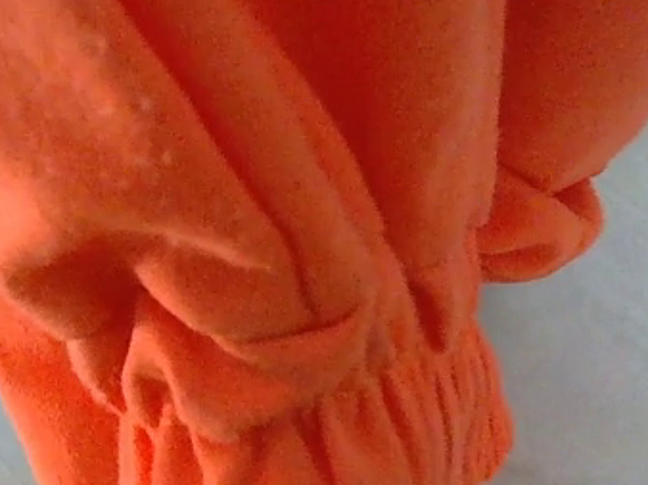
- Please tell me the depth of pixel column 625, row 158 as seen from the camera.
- approximately 50.1 cm
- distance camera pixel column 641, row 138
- approximately 51.1 cm
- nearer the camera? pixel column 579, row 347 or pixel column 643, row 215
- pixel column 579, row 347
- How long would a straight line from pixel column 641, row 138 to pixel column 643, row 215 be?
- approximately 7.3 cm
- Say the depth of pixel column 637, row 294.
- approximately 41.8 cm
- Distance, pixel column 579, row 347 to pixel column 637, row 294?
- approximately 4.9 cm
